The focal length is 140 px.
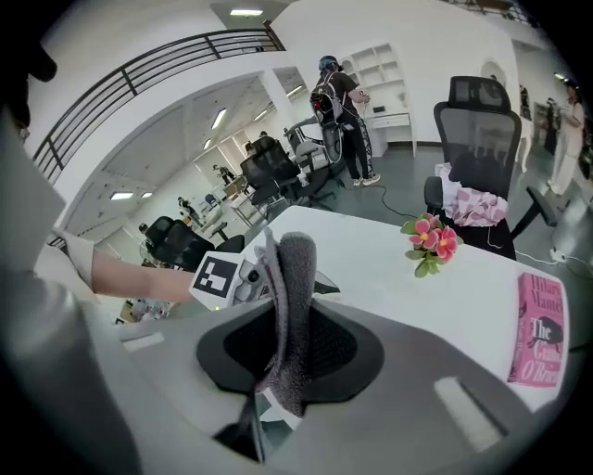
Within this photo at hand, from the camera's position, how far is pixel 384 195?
1558 mm

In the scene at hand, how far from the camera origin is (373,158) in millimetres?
2278

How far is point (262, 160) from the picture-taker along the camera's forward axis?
5.050 feet

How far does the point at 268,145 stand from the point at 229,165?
425.4 centimetres

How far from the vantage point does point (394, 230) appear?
0.379 m

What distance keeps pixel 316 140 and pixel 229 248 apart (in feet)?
6.823

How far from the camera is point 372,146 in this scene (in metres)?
2.167

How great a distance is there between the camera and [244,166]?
2155 millimetres

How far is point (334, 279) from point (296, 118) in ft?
10.627

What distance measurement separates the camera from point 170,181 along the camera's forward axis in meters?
3.903

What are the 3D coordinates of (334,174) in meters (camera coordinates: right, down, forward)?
(0.706, -1.000, 2.326)

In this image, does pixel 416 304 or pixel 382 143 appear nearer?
pixel 416 304

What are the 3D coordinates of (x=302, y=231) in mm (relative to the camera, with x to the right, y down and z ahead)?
(31, 0, 579)

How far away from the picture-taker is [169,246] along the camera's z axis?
3.743 ft

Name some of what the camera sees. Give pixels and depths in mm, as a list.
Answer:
- grey cloth [291, 279]: 84 mm

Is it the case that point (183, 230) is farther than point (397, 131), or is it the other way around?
point (397, 131)

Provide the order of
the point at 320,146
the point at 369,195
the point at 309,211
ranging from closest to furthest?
the point at 309,211
the point at 369,195
the point at 320,146

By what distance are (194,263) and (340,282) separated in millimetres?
1501
